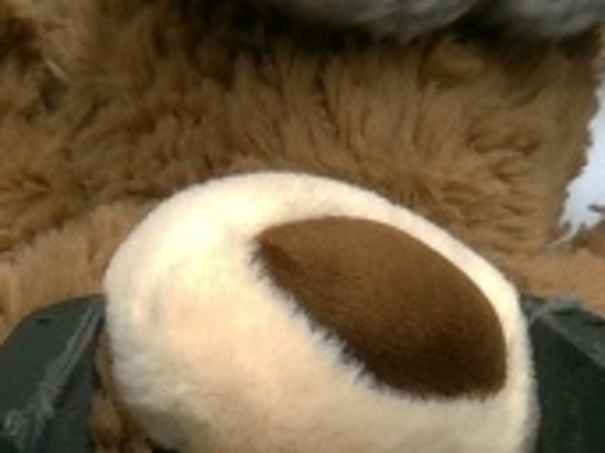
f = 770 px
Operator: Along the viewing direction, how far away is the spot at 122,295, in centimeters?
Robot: 10.7 centimeters
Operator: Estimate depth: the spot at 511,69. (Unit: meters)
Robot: 0.158 meters
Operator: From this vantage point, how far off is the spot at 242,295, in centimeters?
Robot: 10.1 centimeters
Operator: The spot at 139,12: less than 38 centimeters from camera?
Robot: yes
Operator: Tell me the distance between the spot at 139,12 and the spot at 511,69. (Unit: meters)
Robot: 0.074 meters
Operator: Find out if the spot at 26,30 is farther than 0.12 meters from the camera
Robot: yes
